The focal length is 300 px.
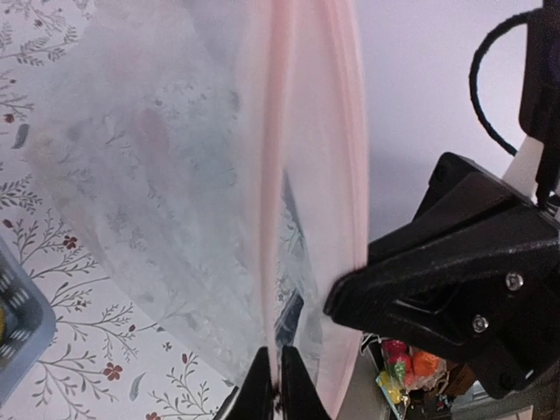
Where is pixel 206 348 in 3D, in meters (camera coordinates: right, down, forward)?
(-0.081, 0.164, 0.310)

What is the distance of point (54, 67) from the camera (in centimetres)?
25.4

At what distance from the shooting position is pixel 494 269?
68mm

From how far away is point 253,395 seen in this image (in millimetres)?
64

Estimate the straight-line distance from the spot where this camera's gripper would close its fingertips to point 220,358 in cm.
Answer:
26.6

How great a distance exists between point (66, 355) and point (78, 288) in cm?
6.2

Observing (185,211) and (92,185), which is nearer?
(92,185)

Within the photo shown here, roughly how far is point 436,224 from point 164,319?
0.29m

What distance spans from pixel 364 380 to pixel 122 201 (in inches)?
26.66

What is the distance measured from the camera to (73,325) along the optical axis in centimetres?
19.9

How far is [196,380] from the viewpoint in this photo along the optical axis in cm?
28.1

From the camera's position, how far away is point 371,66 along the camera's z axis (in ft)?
1.77

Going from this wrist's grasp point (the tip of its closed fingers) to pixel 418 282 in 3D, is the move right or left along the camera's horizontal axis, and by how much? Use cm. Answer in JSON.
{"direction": "right", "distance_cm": 3.6}

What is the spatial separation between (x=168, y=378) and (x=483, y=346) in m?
0.28

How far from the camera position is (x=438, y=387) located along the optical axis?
3.37m

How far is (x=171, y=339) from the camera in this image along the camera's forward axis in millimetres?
280

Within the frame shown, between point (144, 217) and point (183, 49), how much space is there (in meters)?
0.24

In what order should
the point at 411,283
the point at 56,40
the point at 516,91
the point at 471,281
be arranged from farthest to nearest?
the point at 516,91
the point at 56,40
the point at 471,281
the point at 411,283

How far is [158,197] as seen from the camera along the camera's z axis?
336 millimetres

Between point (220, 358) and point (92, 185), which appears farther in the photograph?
point (220, 358)

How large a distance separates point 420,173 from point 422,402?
4575 millimetres

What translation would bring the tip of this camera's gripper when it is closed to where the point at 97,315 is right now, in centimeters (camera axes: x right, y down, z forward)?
(-16.1, 4.6, 12.9)

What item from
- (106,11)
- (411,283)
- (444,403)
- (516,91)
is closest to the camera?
(411,283)

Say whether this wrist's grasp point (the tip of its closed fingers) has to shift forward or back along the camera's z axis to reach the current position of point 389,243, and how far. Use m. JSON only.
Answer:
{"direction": "back", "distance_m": 0.017}

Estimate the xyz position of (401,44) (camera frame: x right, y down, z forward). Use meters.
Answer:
(0.249, -0.325, 0.505)

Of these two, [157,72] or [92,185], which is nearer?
[92,185]

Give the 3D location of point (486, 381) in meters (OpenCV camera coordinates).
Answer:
(0.085, 0.071, 0.087)
